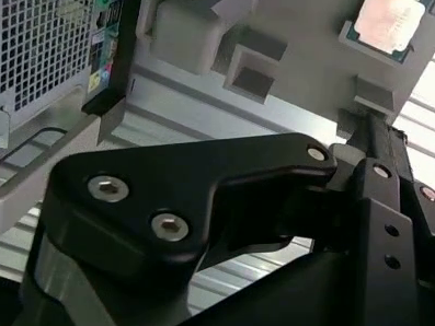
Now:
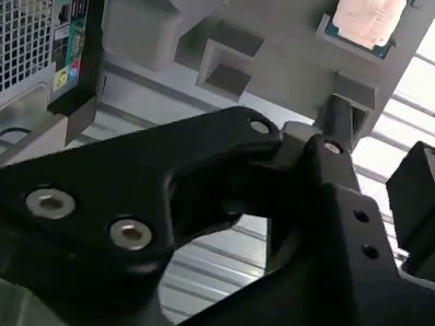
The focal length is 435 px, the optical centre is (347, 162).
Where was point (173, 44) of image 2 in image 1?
[214, 51]
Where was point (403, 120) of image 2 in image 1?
[418, 122]
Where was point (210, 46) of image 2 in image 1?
[239, 51]
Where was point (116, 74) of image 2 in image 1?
[144, 77]
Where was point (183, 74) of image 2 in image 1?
[212, 78]
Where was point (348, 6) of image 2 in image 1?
[370, 12]
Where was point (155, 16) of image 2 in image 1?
[200, 25]
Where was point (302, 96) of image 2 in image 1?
[323, 99]
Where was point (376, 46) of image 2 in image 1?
[395, 51]
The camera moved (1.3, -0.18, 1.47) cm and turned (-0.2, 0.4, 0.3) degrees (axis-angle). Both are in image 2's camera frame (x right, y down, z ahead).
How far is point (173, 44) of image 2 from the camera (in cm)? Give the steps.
In image 1: (214, 51)
Lens distortion: small
Without the rotation = (214, 51) rotated by (0.2, -0.4, -0.3) degrees = (210, 50)
Shift in x = 210 − 173 = 37 px
Pixels from centre = 210 − 347 = -137 px
Depth = (focal length × move right − pixels from centre × move ahead) ÷ shift = (435 × 1.3 − (-137) × 1.47) ÷ 37 = (565.5 − (-201.39)) ÷ 37 = 766.89 ÷ 37 = 20.7 cm
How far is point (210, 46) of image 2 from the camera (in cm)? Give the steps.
In image 1: (239, 51)
Lens distortion: small
Without the rotation = (239, 51) rotated by (0.2, -0.4, -0.3) degrees = (235, 50)
Shift in x = 235 − 210 = 25 px
Pixels from centre = 235 − 347 = -112 px
Depth = (focal length × move right − pixels from centre × move ahead) ÷ shift = (435 × 1.3 − (-112) × 1.47) ÷ 25 = (565.5 − (-164.64)) ÷ 25 = 730.14 ÷ 25 = 29.2 cm
